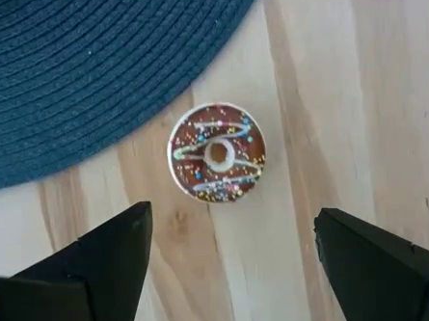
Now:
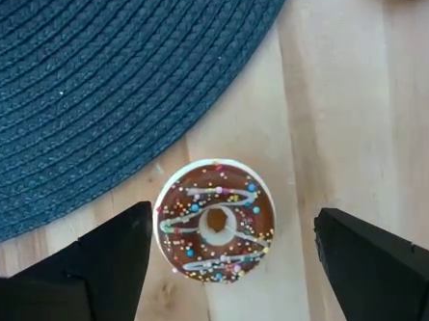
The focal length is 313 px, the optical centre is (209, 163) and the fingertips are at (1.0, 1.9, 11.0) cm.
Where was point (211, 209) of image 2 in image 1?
[213, 143]
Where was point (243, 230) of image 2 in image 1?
[240, 158]
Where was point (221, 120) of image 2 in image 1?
[219, 73]
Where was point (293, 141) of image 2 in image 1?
[278, 89]
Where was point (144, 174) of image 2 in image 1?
[157, 121]
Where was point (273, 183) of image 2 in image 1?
[263, 124]
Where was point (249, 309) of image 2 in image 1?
[247, 231]
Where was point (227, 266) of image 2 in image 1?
[229, 186]
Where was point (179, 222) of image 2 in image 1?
[189, 150]
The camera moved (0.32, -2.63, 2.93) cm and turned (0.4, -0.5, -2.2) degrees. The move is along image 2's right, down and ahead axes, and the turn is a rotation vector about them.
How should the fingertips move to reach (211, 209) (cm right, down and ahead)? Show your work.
Same point in image 1: (213, 143)
Lens distortion: small
With the camera's turn undone = (213, 143) rotated by (-0.4, 0.5, 2.2) degrees = (216, 145)
Parallax in y = 145 - 209 = -64 px
Pixels from centre = 145 - 163 = -18 px
Depth = (focal length · move down - pixels from centre · move ahead) / parallax = (313 · (-2.63) - (-18) · 2.93) / (-64) = (-823.19 - (-52.74)) / (-64) = -770.45 / (-64) = 12.0 cm
Right of the camera = (x - centre x) · depth / focal length = (211 - 209) · 12.0 / 313 = 0.1 cm
Down from the camera = (y - centre y) · depth / focal length = (209 - 163) · 12.0 / 313 = 1.8 cm
Offset = (right, down, depth) - fingertips = (0.1, 1.8, 12.0) - (1.0, 1.9, 11.0) = (-0.9, -0.1, 1.0) cm
Between the fingers? maybe
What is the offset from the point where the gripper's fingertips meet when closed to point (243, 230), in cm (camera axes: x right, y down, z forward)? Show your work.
Same point in image 1: (240, 158)
Lens distortion: small
With the camera's turn undone = (240, 158) rotated by (-0.4, 0.5, 2.2) degrees = (243, 161)
Parallax in y = 161 - 230 = -69 px
Pixels from centre = 161 - 163 = -2 px
Depth = (focal length · move down - pixels from centre · move ahead) / parallax = (313 · (-2.63) - (-2) · 2.93) / (-69) = (-823.19 - (-5.86)) / (-69) = -817.33 / (-69) = 11.8 cm
Right of the camera = (x - centre x) · depth / focal length = (243 - 209) · 11.8 / 313 = 1.3 cm
Down from the camera = (y - centre y) · depth / focal length = (230 - 163) · 11.8 / 313 = 2.5 cm
Offset = (right, down, depth) - fingertips = (1.3, 2.5, 11.8) - (1.0, 1.9, 11.0) = (0.3, 0.6, 0.8) cm
Between the fingers? maybe
